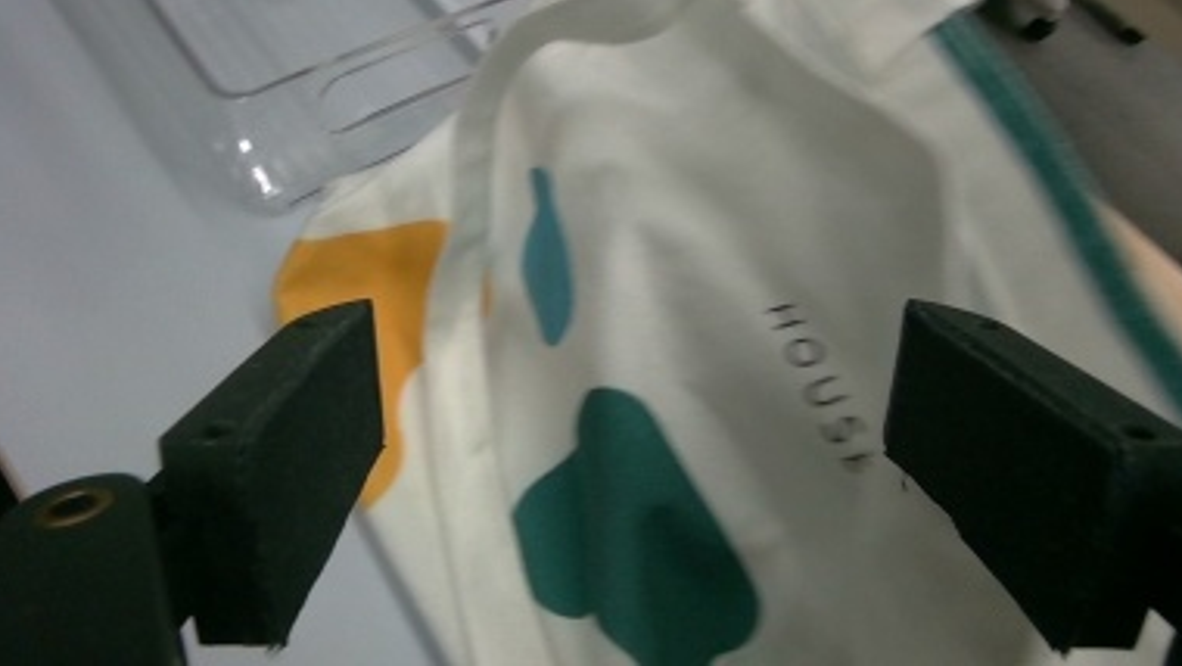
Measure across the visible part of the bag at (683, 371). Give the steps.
Physical size ≈ 23.7 cm
Edges: (386, 546), (1062, 149)
Apparent size = sqrt((1062 - 386)^2 + (546 - 149)^2) = 784 px
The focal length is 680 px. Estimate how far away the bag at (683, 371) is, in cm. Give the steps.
Distance = focal length * physical size / apparent size = 680 * 23.7 / 784 = 20.6 cm
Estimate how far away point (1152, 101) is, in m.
1.645
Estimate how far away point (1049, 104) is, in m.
1.536
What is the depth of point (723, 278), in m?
0.202
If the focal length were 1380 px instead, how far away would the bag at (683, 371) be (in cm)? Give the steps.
Distance = focal length * physical size / apparent size = 1380 * 23.7 / 784 = 41.7 cm
